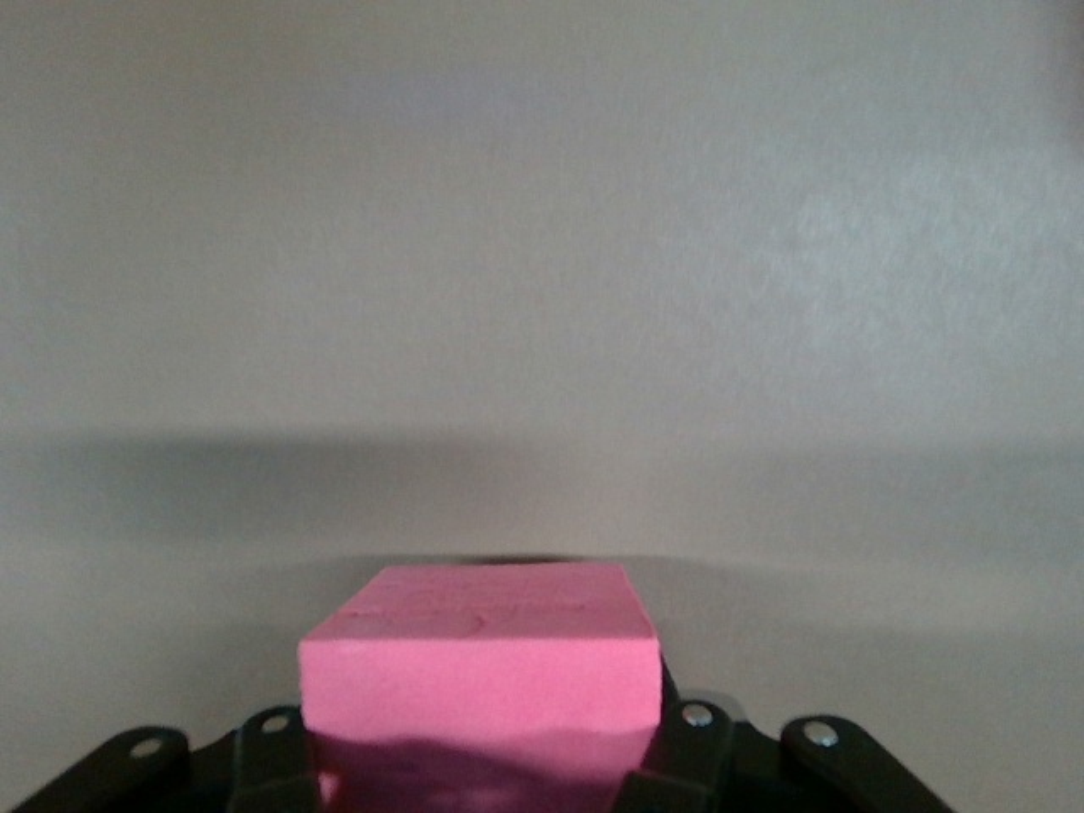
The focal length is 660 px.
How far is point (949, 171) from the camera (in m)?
0.177
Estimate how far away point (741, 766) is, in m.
0.106
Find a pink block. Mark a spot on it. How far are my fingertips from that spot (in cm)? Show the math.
Where the fingertips would meet: at (502, 647), depth: about 16.4 cm
Pink block: at (468, 686), depth: about 10.5 cm
Ahead = object depth - fingertip depth = 10.5 - 16.4 = -5.9 cm
Right of the fingertips: about -0.2 cm
Down from the fingertips: about -1.5 cm
Total distance = sqrt(ahead^2 + right^2 + down^2) = sqrt((-5.9)^2 + (-0.2)^2 + (-1.5)^2) = 6.1 cm
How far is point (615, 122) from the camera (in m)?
0.181
